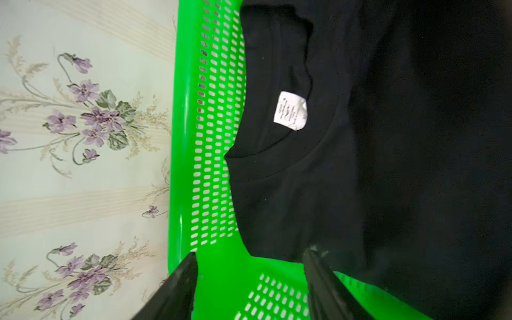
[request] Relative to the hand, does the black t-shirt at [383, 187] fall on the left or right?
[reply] right
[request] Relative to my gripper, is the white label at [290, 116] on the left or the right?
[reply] right
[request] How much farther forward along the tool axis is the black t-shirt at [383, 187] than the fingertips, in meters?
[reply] about 0.050 meters
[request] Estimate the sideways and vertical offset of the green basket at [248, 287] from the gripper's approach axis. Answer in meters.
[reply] left: 0.005 meters; down: 0.110 meters
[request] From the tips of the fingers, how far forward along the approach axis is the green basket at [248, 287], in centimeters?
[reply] about 4.8 centimeters
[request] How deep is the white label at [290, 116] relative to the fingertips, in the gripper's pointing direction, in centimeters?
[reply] about 10.8 centimeters
